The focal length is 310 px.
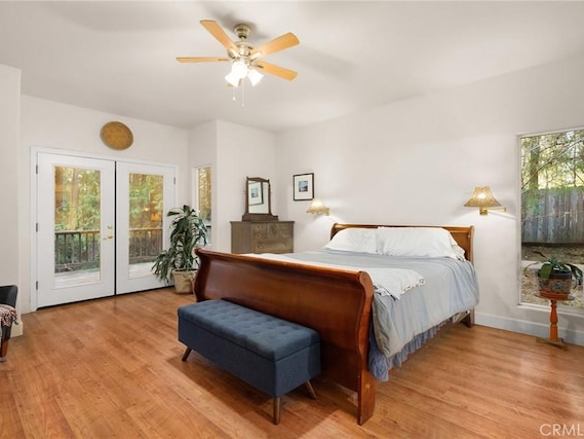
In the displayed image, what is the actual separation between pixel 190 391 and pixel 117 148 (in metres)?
3.80

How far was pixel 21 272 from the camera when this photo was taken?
12.7 ft

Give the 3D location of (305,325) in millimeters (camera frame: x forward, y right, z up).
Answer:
(2136, 93, -722)

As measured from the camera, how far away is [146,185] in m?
4.99

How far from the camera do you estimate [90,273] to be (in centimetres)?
447

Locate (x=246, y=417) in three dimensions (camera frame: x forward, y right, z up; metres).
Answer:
(1.88, -0.27, -1.19)

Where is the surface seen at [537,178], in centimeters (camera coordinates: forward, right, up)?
(320, 255, 43)

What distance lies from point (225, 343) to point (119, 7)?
8.07 ft

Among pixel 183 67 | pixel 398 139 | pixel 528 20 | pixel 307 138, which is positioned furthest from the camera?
pixel 307 138

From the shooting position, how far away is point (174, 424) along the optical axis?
183 centimetres

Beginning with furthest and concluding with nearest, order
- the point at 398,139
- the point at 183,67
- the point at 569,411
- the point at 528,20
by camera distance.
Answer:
the point at 398,139
the point at 183,67
the point at 528,20
the point at 569,411

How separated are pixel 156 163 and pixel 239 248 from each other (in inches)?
76.8

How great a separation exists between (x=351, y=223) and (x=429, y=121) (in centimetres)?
165

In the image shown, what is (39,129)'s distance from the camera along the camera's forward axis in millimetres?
4007

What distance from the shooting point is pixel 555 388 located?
215 centimetres

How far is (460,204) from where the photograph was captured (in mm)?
3517

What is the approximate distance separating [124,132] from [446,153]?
4.45m

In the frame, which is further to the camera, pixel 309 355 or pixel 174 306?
pixel 174 306

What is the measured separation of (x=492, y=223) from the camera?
331 cm

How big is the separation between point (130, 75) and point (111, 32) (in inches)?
31.6

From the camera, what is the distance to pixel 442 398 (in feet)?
6.73

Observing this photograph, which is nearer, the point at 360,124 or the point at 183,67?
the point at 183,67

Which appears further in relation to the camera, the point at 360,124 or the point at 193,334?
the point at 360,124
